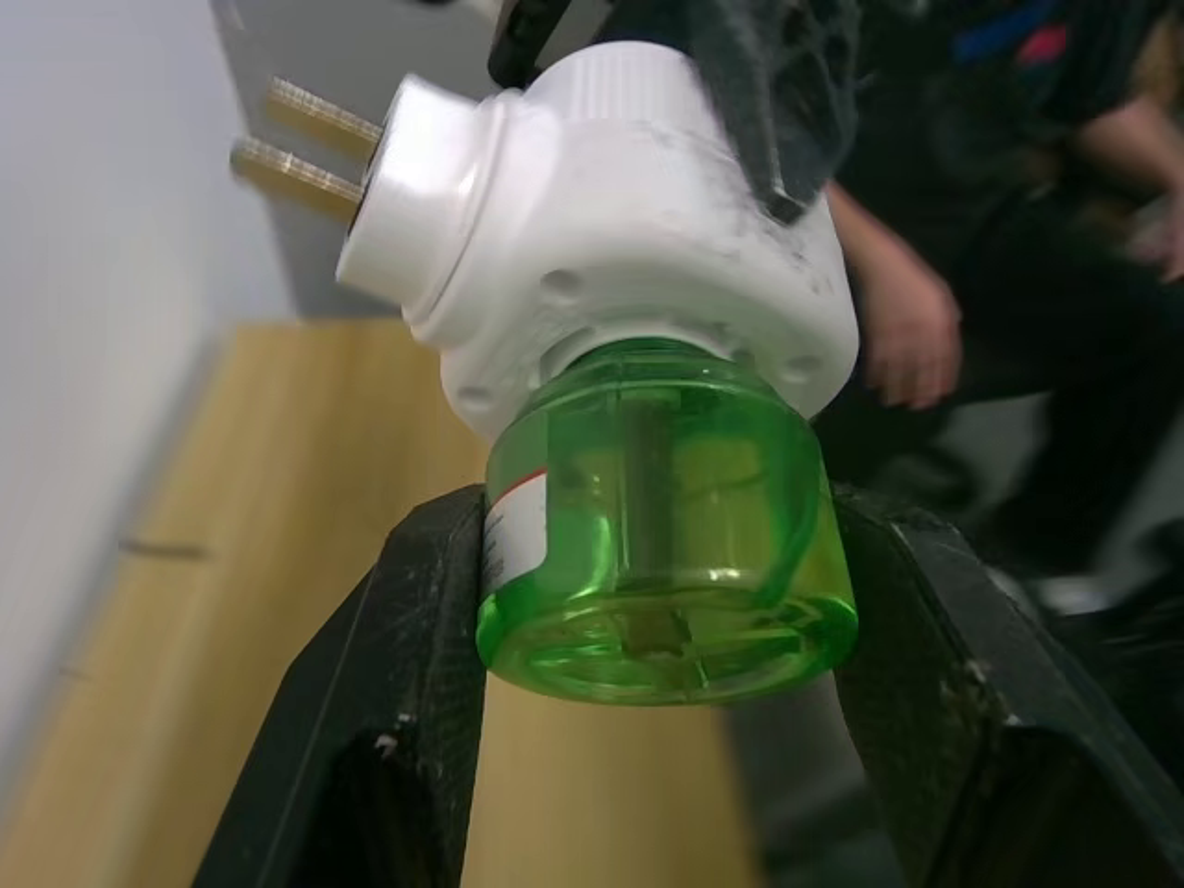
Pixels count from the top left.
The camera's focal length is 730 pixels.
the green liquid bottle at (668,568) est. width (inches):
1.4
